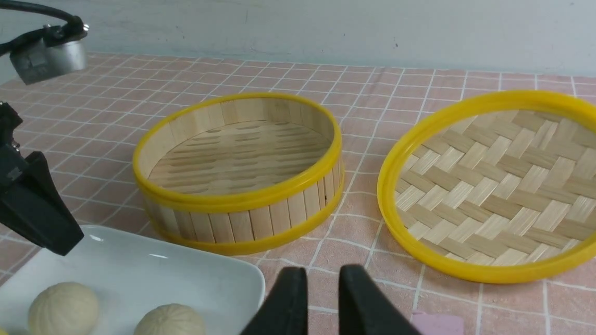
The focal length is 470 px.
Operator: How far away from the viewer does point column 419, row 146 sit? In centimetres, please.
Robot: Around 52.0 centimetres.
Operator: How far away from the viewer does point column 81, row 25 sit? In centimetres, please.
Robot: Around 35.2 centimetres.
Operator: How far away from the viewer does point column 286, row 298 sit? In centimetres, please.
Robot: Around 9.5 centimetres.
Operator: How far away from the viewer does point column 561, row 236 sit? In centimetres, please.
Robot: Around 38.6 centimetres.
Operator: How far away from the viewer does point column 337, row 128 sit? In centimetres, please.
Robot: Around 50.0 centimetres.
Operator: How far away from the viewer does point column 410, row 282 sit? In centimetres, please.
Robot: Around 40.1 centimetres.
